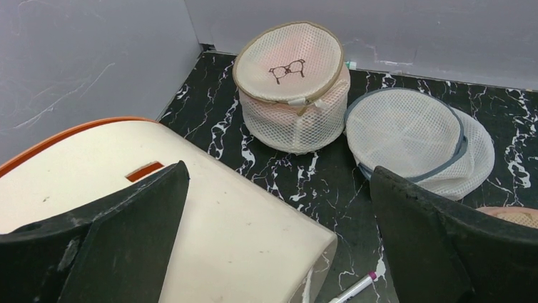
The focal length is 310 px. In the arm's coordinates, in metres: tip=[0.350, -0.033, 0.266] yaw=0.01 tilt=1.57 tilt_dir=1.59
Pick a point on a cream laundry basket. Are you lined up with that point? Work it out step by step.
Cream laundry basket: at (254, 252)
Going straight down, the gripper lands at: (282, 215)
Offset right in the picture ≈ -0.013 m
Offset up in the picture ≈ -0.028 m
Picture right, in the arm's axes = (cos(yaw), sin(yaw)) = (cos(0.01), sin(0.01)) = (1.000, 0.010)
Picture up, in the arm's axes = (-sin(yaw), cos(yaw)) = (-0.010, 1.000)
Move = offset right × picture right + offset up × picture up = -0.013 × (1.000, 0.010) + (-0.028) × (-0.010, 1.000) = (-0.013, -0.028) m
Target = tip + move = (0.350, -0.033) + (-0.013, -0.028) = (0.337, -0.061) m
Distance to move = √((-0.013)² + (-0.028)²) = 0.031 m
Lined up (within 0.02 m)? 0.031 ≥ 0.02, so no
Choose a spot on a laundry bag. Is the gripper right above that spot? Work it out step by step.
Laundry bag: at (290, 71)
Going straight down, the gripper lands at: (282, 215)
Offset right in the picture ≈ 0.002 m
Offset up in the picture ≈ 0.287 m
Picture right, in the arm's axes = (cos(yaw), sin(yaw)) = (cos(0.01), sin(0.01)) = (1.000, 0.010)
Picture up, in the arm's axes = (-sin(yaw), cos(yaw)) = (-0.010, 1.000)
Move = offset right × picture right + offset up × picture up = 0.002 × (1.000, 0.010) + 0.287 × (-0.010, 1.000) = (-0.001, 0.287) m
Target = tip + move = (0.350, -0.033) + (-0.001, 0.287) = (0.349, 0.254) m
Distance to move = √((-0.001)² + 0.287²) = 0.287 m
Lined up (within 0.02 m)? 0.287 ≥ 0.02, so no
